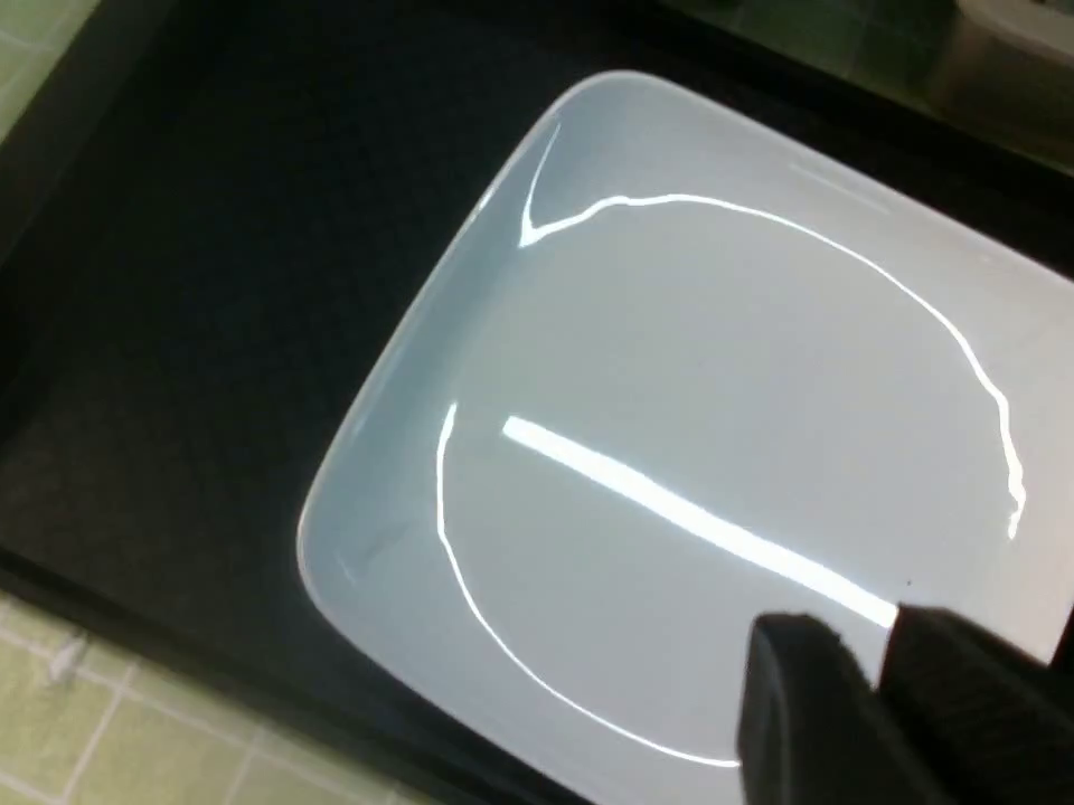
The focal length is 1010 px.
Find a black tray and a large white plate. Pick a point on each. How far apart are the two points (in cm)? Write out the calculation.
Black tray: at (179, 261), depth ≈ 37.6 cm
Large white plate: at (741, 400), depth ≈ 37.0 cm
Offset in the image plane ≈ 21.3 cm
Depth offset = 37.6 - 37.0 = 0.6 cm
Total distance = √(offset in the image plane² + depth offset²) = √(21.3² + 0.6²) = 21.3 cm
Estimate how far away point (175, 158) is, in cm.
38.7
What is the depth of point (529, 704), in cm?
33.4
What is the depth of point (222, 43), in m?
0.400
